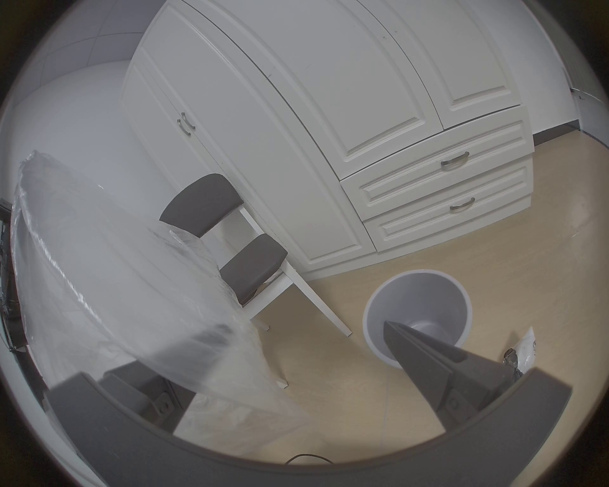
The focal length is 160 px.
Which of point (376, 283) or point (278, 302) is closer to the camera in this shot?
point (376, 283)

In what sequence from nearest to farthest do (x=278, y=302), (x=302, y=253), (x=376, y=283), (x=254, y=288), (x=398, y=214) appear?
(x=254, y=288) → (x=398, y=214) → (x=376, y=283) → (x=302, y=253) → (x=278, y=302)

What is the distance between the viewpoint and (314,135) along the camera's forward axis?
48.5 cm

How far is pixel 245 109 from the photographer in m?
0.470

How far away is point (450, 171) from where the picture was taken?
1.336 ft

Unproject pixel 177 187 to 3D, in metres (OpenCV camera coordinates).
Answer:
(-0.741, -0.330, 0.784)

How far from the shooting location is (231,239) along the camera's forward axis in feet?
3.045

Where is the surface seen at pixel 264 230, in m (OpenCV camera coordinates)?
(-0.201, -0.068, 0.814)

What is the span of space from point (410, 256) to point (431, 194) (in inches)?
11.71

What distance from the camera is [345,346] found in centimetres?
54.4

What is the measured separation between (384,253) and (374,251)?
0.052 metres

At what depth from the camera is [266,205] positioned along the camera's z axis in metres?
0.717

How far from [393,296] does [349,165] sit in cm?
43.3

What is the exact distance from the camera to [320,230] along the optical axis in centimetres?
72.7

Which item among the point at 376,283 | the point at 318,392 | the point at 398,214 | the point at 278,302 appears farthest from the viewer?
the point at 278,302

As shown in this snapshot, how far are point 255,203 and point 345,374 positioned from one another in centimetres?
77.3

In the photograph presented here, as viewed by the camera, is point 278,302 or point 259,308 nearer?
point 259,308

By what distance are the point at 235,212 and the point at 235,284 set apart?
0.485 m

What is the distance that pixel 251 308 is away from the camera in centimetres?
40.2

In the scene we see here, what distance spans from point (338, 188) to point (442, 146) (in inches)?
15.10

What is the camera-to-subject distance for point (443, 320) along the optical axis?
13.65 inches

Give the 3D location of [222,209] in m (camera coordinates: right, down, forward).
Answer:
(-0.346, -0.146, 0.640)

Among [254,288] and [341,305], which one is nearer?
[254,288]
